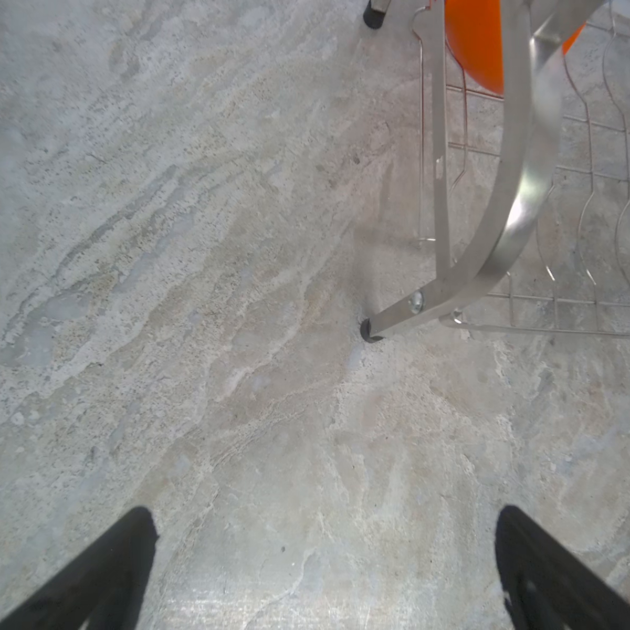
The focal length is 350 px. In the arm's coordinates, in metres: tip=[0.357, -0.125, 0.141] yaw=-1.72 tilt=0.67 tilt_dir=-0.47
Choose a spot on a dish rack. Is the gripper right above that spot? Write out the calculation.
Dish rack: pixel (583, 237)
Where the gripper would land: (271, 446)
Error right in the picture: about 0.264 m
Error up in the picture: about 0.150 m
Picture right, in the arm's axes = (cos(yaw), sin(yaw)) = (cos(-1.72), sin(-1.72)) = (-0.149, -0.989)
Picture up, in the arm's axes = (-sin(yaw), cos(yaw)) = (0.989, -0.149)
Move = error right * picture right + error up * picture up = 0.264 * (-0.149, -0.989) + 0.150 * (0.989, -0.149) = (0.109, -0.283) m
Goal = tip + move = (0.357, -0.125) + (0.109, -0.283) = (0.466, -0.408) m
Distance to move = sqrt(0.109^2 + (-0.283)^2) = 0.303 m
Lined up (within 0.02 m)? 0.303 >= 0.02, so no
